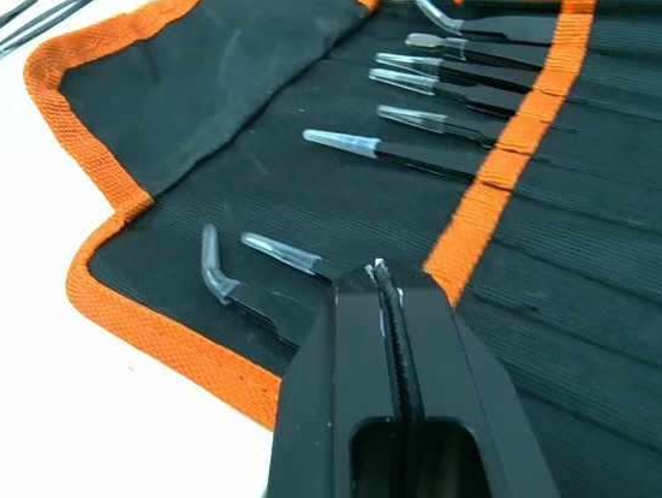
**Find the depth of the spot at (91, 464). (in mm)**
roughly 93mm

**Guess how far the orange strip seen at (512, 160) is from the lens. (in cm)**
roughly 12.4cm

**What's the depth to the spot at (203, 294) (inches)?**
roughly 4.6in

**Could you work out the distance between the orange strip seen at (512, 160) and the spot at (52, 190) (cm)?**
roughly 14.5cm

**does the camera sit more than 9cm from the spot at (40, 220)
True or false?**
true

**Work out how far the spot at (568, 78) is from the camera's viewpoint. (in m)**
roughly 0.143m

